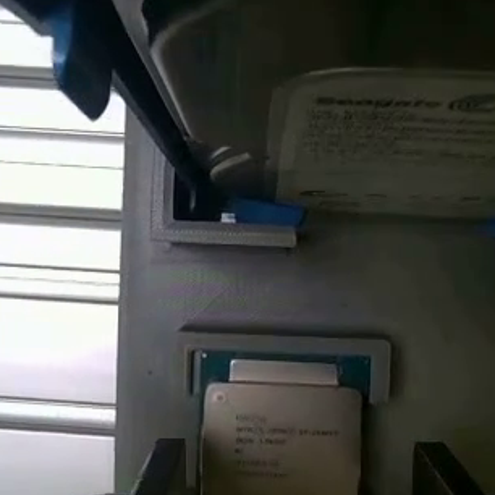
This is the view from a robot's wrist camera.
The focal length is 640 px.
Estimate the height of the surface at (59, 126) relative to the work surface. 0 millimeters
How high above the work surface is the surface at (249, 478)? 16 millimeters
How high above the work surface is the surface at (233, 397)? 16 millimeters
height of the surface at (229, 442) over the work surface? 16 millimeters
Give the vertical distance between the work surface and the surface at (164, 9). 133 millimeters
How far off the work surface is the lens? 182 millimeters
